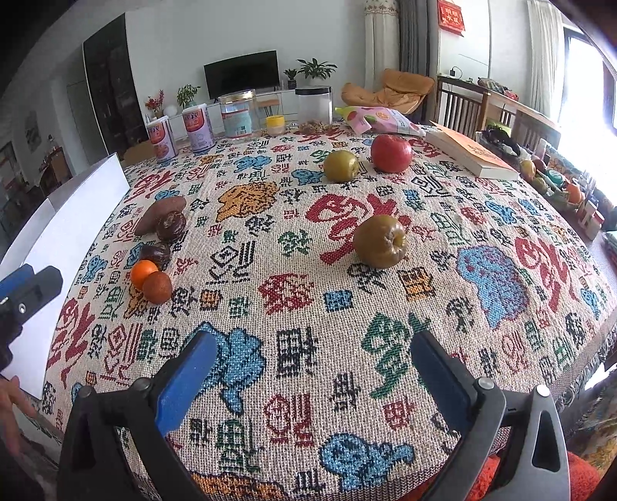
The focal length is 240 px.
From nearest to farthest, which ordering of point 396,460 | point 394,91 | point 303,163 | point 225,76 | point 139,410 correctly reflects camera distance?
point 139,410
point 396,460
point 303,163
point 394,91
point 225,76

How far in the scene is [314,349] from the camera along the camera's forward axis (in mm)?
169

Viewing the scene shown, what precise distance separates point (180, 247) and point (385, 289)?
232 mm

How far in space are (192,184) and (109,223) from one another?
19.0 centimetres

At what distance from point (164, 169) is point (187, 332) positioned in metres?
0.471

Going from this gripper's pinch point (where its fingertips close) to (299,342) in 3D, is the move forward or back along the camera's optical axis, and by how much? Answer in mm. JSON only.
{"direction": "forward", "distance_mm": 45}

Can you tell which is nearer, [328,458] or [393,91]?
[328,458]

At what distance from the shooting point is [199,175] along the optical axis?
39.4 cm

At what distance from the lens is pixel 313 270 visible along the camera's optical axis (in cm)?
22.1

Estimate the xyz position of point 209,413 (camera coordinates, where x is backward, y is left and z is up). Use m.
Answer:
(-0.134, 0.073, -0.106)

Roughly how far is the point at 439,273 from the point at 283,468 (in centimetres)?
21.2

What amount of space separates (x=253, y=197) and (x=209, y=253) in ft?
0.369

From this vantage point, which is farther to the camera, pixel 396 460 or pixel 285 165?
pixel 285 165

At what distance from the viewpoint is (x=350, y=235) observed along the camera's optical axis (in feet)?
0.823

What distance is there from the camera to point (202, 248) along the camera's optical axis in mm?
252

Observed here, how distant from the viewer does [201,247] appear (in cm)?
25.2

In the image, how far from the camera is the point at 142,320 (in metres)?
0.189

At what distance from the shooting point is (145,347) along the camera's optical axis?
0.551 ft

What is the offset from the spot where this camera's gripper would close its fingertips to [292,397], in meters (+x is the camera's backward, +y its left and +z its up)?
(-0.016, 0.014, -0.055)

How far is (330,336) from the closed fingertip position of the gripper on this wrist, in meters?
0.051

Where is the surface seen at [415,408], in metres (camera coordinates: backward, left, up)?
(-0.131, -0.071, -0.099)

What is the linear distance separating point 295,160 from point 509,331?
1.326ft

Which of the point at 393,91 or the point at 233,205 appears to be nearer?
the point at 233,205

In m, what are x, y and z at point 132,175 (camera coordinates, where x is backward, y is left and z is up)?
(-0.485, 0.498, 0.249)

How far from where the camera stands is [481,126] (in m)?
1.264

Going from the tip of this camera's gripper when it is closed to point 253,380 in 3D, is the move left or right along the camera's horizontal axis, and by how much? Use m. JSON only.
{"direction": "left", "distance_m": 0.043}

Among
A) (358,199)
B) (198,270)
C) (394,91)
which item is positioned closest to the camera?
(198,270)
